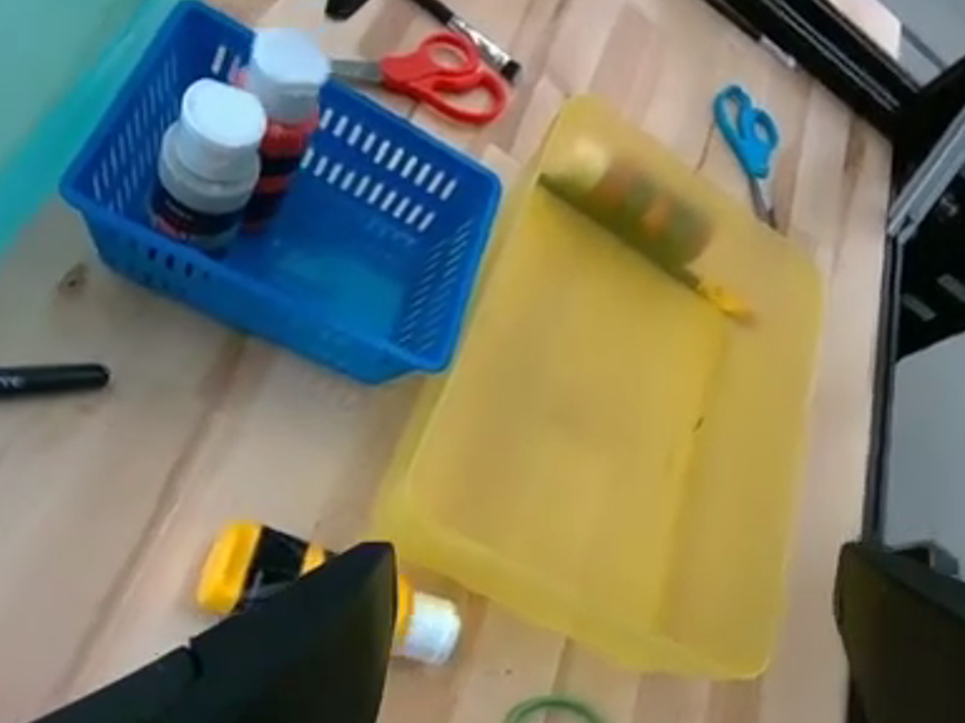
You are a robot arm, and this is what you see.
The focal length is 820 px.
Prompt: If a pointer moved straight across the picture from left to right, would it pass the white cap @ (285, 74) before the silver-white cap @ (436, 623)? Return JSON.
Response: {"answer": "yes"}

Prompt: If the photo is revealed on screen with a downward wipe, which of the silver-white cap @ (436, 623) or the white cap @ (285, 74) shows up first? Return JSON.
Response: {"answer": "the white cap"}

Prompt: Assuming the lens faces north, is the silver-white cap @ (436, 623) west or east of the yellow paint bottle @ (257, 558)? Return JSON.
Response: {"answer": "east"}

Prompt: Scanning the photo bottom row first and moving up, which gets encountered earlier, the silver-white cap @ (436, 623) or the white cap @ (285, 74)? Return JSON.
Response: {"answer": "the silver-white cap"}

